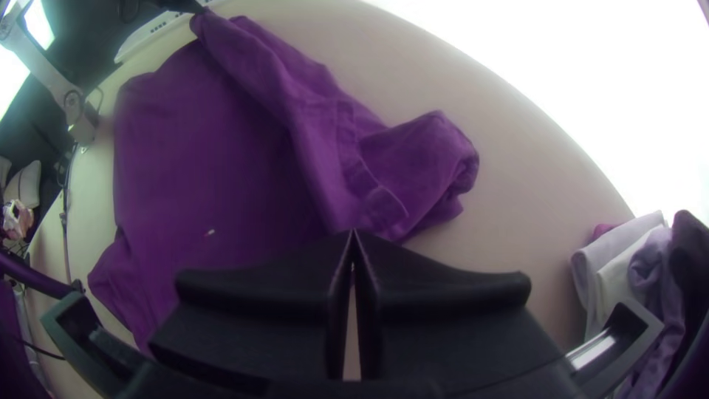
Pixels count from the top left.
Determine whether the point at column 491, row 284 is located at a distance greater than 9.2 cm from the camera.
No.
